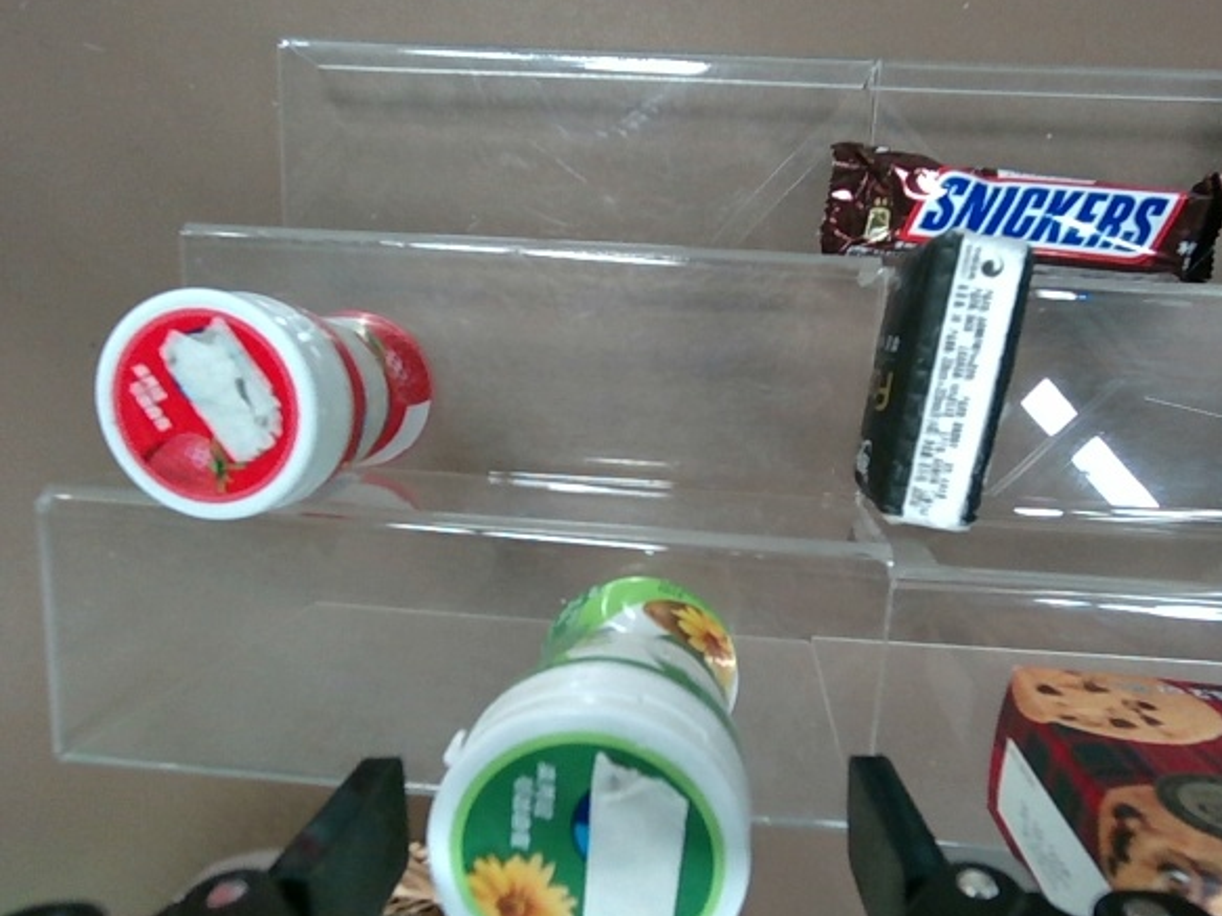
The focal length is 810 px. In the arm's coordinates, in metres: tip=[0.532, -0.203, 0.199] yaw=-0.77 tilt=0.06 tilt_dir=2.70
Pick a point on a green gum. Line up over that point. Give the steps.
Green gum: at (598, 829)
Going straight down, the gripper lands at: (629, 771)
Error right in the image ≈ -0.003 m
Error up in the image ≈ 0.003 m
Image right, in the arm's axes = (cos(yaw), sin(yaw)) = (cos(-0.77), sin(-0.77)) = (0.718, -0.696)
Image up, in the arm's axes = (-sin(yaw), cos(yaw)) = (0.696, 0.718)
Move = error right · image right + error up · image up = -0.003 · (0.718, -0.696) + 0.003 · (0.696, 0.718) = (0.000, 0.004) m
Goal = tip + move = (0.532, -0.203) + (0.000, 0.004) = (0.532, -0.199) m
Distance to move = √(0.000² + 0.004²) = 0.004 m
Already lined up (within 0.02 m)? 0.004 < 0.02, so yes
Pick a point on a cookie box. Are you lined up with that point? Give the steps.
Cookie box: at (1174, 797)
Going straight down, the gripper lands at: (629, 771)
Error right in the image ≈ 0.100 m
Error up in the image ≈ -0.003 m
Image right, in the arm's axes = (cos(yaw), sin(yaw)) = (cos(-0.77), sin(-0.77)) = (0.718, -0.696)
Image up, in the arm's axes = (-sin(yaw), cos(yaw)) = (0.696, 0.718)
Move = error right · image right + error up · image up = 0.100 · (0.718, -0.696) + (-0.003) · (0.696, 0.718) = (0.070, -0.072) m
Goal = tip + move = (0.532, -0.203) + (0.070, -0.072) = (0.602, -0.275) m
Distance to move = √(0.070² + (-0.072)²) = 0.100 m
Lined up (within 0.02 m)? 0.100 ≥ 0.02, so no
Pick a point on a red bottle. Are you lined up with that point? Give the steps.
Red bottle: at (231, 403)
Going straight down, the gripper lands at: (629, 771)
Error right in the image ≈ -0.097 m
Error up in the image ≈ 0.071 m
Image right, in the arm's axes = (cos(yaw), sin(yaw)) = (cos(-0.77), sin(-0.77)) = (0.718, -0.696)
Image up, in the arm's axes = (-sin(yaw), cos(yaw)) = (0.696, 0.718)
Move = error right · image right + error up · image up = -0.097 · (0.718, -0.696) + 0.071 · (0.696, 0.718) = (-0.020, 0.118) m
Goal = tip + move = (0.532, -0.203) + (-0.020, 0.118) = (0.512, -0.085) m
Distance to move = √((-0.020)² + 0.118²) = 0.120 m
Lined up (within 0.02 m)? 0.120 ≥ 0.02, so no
